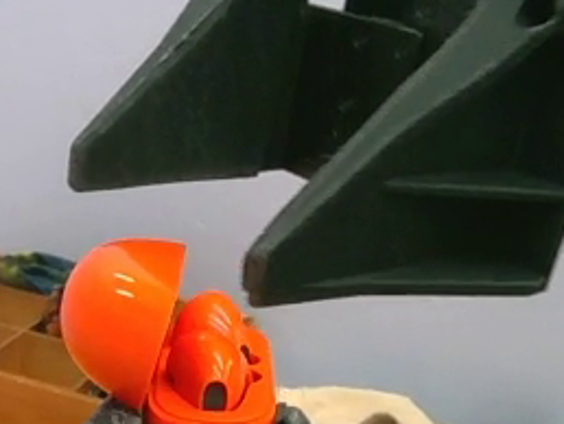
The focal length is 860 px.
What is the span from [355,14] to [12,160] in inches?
30.20

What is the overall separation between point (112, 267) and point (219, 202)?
0.760 m

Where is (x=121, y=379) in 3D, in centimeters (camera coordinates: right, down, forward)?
(-2.4, 2.5, 12.7)

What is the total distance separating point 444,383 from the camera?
85.7 centimetres

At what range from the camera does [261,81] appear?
0.246m

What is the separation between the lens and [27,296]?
0.809 meters

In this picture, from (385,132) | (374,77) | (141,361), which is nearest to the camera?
(141,361)

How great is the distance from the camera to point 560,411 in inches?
32.82

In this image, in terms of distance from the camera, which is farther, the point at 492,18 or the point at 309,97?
the point at 309,97

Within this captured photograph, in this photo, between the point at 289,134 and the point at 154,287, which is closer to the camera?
the point at 154,287

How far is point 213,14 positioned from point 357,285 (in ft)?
0.299

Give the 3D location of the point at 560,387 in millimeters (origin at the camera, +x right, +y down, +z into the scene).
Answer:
(267, 170, 830)

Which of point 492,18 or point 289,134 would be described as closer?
point 492,18

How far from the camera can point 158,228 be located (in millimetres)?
913

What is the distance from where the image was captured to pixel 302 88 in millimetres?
257

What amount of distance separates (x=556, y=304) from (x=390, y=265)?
0.681 m

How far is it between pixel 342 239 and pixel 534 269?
0.058 metres

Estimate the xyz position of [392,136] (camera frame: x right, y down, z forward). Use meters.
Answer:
(0.021, -0.014, 0.172)

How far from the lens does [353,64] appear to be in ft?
0.806

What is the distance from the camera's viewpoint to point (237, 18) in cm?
23.4

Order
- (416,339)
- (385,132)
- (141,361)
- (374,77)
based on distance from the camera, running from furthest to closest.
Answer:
(416,339), (374,77), (385,132), (141,361)

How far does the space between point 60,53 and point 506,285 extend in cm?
79.0

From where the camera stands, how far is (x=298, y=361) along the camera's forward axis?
0.893 m
